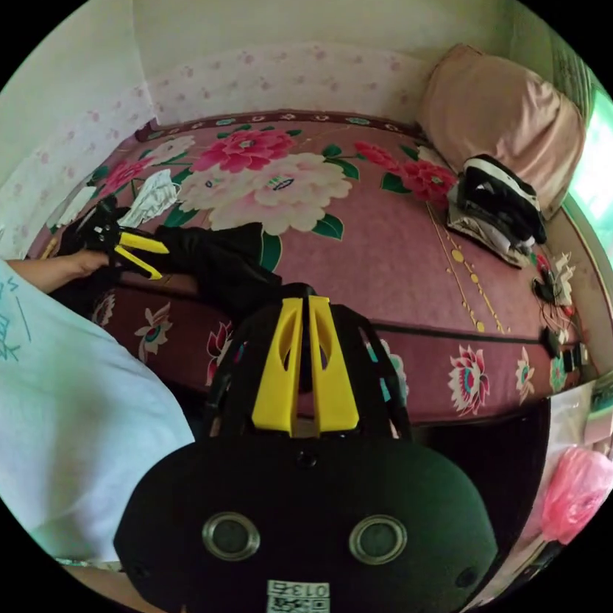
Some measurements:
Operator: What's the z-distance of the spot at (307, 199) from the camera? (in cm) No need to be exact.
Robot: around 67 cm
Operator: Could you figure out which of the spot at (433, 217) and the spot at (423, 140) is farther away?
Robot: the spot at (423, 140)
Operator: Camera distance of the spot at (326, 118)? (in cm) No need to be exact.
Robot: around 112 cm
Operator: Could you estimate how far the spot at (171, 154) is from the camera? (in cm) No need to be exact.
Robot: around 94 cm
